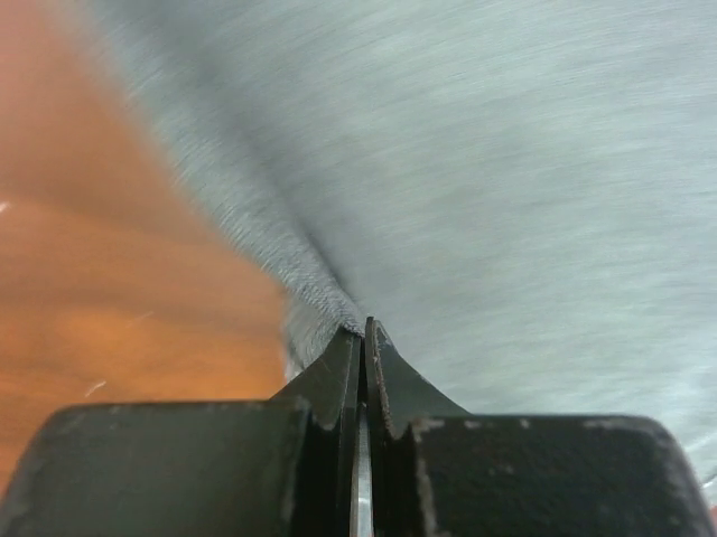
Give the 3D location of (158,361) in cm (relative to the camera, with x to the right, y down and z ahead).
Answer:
(-9.9, 4.1, 20.7)

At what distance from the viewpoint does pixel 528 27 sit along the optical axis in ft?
0.527

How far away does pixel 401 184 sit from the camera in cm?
18.2

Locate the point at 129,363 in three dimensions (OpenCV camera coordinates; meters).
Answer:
(-0.112, 0.041, 0.205)

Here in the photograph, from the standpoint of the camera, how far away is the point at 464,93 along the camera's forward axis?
169 millimetres

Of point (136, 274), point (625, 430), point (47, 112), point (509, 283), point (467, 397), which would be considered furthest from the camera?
point (467, 397)

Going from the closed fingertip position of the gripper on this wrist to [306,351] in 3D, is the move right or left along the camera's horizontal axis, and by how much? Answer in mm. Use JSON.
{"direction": "left", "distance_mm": 28}

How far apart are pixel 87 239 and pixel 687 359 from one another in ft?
1.010

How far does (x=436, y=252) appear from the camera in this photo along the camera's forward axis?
198 mm

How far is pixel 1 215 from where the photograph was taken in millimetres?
169

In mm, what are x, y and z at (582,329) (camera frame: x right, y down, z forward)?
(111, 28, 228)

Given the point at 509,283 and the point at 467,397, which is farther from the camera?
the point at 467,397

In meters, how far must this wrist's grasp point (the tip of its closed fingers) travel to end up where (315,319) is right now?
0.057

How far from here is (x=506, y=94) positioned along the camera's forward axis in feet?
0.560

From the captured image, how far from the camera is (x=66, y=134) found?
0.159 metres

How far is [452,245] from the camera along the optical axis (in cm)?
19.8

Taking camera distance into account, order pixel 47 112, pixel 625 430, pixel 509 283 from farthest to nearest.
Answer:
pixel 509 283
pixel 47 112
pixel 625 430

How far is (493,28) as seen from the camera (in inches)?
6.28

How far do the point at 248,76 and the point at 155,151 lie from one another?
45 millimetres

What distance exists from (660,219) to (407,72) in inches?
5.41

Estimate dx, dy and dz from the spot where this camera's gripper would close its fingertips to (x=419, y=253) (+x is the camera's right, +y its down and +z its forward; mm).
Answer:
(25, -28, 48)

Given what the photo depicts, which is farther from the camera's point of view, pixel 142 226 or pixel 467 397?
pixel 467 397

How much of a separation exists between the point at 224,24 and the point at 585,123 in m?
0.143

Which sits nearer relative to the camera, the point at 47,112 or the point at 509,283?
the point at 47,112

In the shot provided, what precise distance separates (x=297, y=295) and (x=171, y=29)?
0.366ft

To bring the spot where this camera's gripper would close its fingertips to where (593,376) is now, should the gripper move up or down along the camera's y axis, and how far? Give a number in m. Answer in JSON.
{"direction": "down", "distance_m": 0.038}

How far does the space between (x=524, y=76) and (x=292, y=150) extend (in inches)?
3.70
